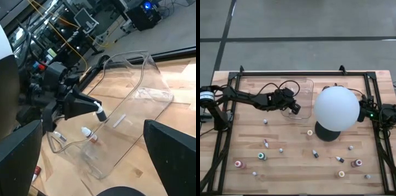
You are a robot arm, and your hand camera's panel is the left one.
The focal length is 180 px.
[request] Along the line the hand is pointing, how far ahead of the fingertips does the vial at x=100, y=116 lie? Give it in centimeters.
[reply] Approximately 27.9 cm.
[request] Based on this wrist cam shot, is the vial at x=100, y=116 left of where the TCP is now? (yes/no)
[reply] No.
